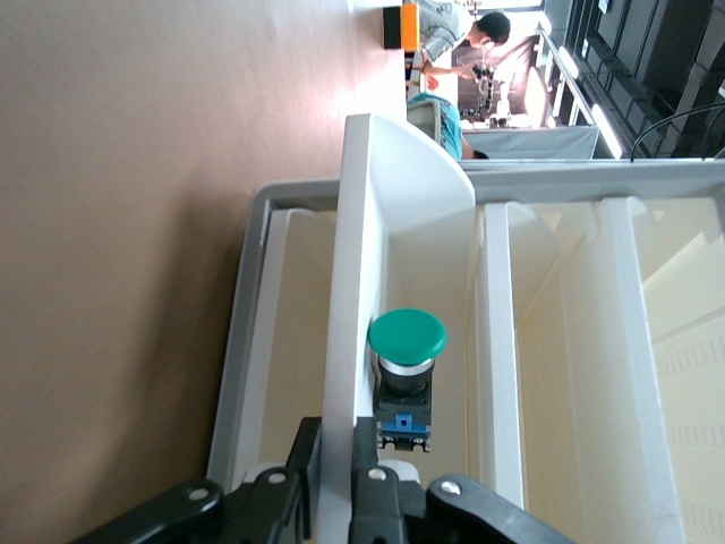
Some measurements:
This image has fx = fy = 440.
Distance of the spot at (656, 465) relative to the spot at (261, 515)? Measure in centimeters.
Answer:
Roughly 18.8 centimeters.
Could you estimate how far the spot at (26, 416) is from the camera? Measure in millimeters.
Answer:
Close to 131 millimeters.
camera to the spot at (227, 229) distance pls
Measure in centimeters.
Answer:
The spot at (227, 229) sits about 25.2 centimeters away.
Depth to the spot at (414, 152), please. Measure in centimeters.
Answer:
21.6 centimeters.
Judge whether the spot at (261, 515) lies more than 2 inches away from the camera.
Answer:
yes
